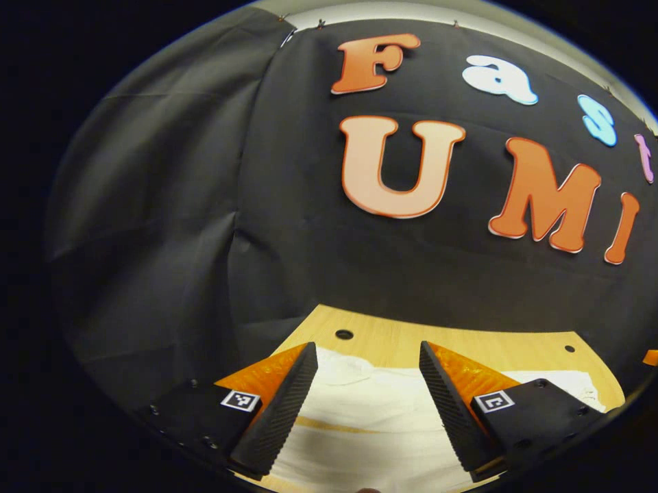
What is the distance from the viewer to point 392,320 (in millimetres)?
679

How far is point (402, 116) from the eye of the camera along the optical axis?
17.85 inches

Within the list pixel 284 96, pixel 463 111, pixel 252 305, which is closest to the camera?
pixel 463 111

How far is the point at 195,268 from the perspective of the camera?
580 mm

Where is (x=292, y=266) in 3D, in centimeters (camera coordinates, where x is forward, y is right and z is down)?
(73.3, -12.6, 7.6)

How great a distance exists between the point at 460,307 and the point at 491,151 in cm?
53.9

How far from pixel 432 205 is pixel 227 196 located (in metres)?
0.612

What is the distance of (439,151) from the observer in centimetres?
45.1

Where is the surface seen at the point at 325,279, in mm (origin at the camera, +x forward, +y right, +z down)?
(718, -14, 124)

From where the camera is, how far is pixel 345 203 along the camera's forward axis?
604mm

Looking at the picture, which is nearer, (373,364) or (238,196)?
(373,364)

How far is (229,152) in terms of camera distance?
58.9 cm

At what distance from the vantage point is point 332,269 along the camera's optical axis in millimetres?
696

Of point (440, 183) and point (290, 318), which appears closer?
point (440, 183)

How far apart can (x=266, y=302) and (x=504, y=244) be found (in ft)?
2.694

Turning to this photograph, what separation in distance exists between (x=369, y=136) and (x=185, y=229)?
0.584m

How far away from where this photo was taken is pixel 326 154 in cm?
57.2

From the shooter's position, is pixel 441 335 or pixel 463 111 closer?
pixel 463 111

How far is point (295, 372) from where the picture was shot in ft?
0.349

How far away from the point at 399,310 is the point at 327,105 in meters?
0.763

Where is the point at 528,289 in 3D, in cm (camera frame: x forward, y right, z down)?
(46.1, 61.1, 15.3)

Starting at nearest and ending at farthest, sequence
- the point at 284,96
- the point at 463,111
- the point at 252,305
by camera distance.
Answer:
the point at 463,111 < the point at 284,96 < the point at 252,305

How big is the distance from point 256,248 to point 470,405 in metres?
0.744
